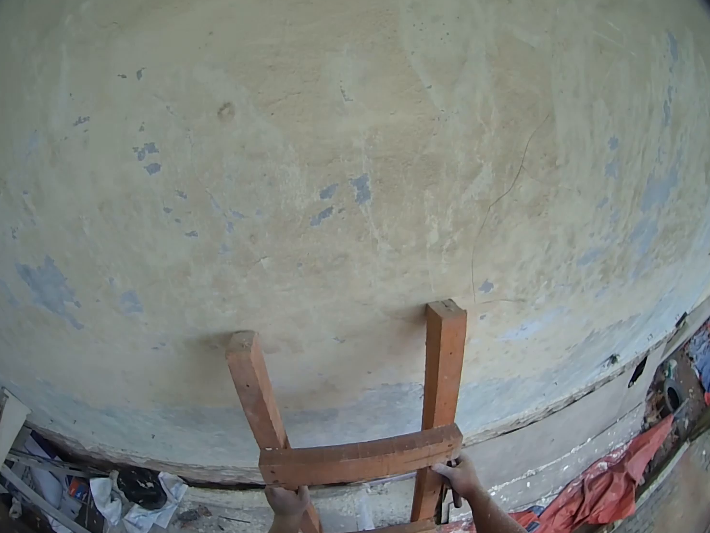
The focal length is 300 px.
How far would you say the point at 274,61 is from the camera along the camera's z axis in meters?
0.203

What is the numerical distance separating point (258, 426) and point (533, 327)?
57.1cm

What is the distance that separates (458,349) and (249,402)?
0.305 metres

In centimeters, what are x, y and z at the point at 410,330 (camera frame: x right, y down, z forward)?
(9.0, 10.2, 46.6)

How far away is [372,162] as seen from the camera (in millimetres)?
281

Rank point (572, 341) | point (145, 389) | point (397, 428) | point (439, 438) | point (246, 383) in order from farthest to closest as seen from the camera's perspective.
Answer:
point (397, 428) → point (572, 341) → point (145, 389) → point (439, 438) → point (246, 383)

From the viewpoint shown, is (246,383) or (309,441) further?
(309,441)

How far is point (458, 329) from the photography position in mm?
381

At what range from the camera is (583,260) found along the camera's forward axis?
1.424 feet

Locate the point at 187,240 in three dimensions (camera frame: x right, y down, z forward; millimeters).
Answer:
(-191, -31, 299)

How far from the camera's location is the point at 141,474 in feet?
3.671

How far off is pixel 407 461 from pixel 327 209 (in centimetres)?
39.6

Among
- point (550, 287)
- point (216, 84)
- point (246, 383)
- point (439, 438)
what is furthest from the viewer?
point (550, 287)

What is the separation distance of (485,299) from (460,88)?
322mm

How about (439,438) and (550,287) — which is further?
(550,287)

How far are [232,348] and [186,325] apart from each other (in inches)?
3.84

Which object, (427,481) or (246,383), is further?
(427,481)

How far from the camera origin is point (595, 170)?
1.038 feet

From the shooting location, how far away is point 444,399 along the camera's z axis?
1.353 feet

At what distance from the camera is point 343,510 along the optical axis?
3.801 feet

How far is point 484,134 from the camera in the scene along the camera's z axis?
274 millimetres

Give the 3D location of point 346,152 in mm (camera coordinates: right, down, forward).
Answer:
(-8, -110, 272)

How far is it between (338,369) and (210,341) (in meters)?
0.232
